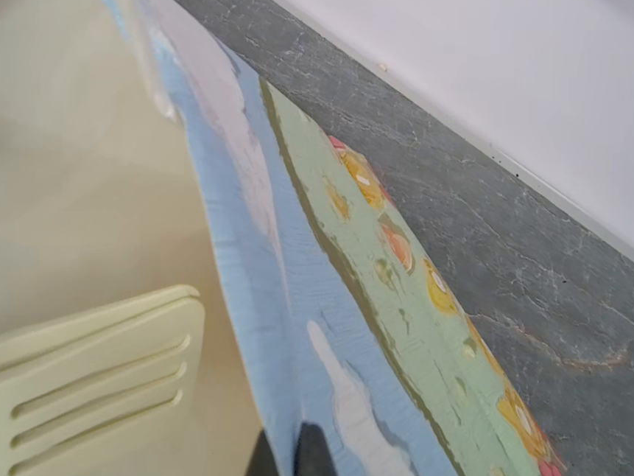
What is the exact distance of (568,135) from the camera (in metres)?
0.507

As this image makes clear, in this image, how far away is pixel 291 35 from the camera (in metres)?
0.507

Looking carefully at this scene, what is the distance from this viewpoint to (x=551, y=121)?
50.6cm

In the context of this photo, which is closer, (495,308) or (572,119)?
(495,308)

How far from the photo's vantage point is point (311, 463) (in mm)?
85

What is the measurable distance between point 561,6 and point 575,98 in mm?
86

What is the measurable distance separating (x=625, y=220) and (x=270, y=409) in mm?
558

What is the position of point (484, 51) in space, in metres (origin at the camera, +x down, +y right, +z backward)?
(-0.177, 0.166, -0.491)

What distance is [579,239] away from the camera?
509 mm

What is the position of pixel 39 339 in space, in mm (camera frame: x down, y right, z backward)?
(28, -83, -148)

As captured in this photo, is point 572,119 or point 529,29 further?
point 572,119

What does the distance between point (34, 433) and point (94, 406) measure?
0.019 meters

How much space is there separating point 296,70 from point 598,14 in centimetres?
27.2

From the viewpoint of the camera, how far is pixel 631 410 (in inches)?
17.24

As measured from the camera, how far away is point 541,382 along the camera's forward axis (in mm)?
420

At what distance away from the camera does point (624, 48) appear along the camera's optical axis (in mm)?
436

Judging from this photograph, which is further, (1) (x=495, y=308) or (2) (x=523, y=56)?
(2) (x=523, y=56)

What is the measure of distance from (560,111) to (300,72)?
25.9cm

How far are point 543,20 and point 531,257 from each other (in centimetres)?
20.4

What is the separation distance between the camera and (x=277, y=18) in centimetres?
51.2

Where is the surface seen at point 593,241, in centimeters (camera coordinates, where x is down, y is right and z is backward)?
(-0.1, 27.2, -51.4)
